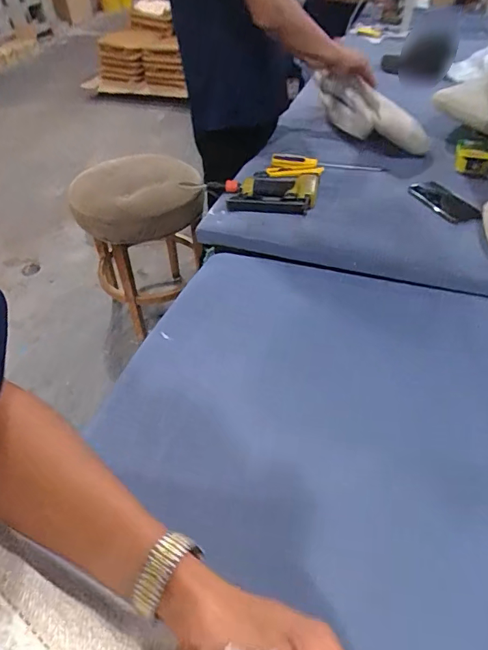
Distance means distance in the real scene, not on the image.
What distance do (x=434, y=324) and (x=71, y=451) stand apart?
68.2 cm

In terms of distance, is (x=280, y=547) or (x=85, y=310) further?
(x=85, y=310)

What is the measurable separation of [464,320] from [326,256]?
0.292 metres

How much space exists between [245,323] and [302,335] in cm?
11.5

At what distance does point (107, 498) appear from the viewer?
317 mm

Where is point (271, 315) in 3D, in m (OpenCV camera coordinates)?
(0.055, -0.019, 0.871)

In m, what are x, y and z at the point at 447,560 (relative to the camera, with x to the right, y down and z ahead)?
(0.259, 0.300, 0.556)

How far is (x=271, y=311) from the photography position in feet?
2.882

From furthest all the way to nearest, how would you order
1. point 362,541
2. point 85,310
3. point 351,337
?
point 85,310 → point 351,337 → point 362,541

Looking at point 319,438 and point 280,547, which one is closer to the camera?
point 280,547

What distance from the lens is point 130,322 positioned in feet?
6.159

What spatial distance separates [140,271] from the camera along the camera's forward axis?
7.450 ft

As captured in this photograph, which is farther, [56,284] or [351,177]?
[56,284]

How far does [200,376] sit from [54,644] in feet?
1.636

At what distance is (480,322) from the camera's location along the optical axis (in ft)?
2.581

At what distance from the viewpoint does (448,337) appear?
784 mm

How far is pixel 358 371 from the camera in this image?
2.538 feet

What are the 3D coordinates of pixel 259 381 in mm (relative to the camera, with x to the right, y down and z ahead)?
(27, 98, 762)

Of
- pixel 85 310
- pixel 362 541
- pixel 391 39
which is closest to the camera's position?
pixel 362 541

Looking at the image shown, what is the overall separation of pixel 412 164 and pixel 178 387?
0.865 m

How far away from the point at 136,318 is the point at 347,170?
1.102 m

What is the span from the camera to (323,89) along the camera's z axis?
1.424 meters

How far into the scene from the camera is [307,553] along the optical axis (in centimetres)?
58.0
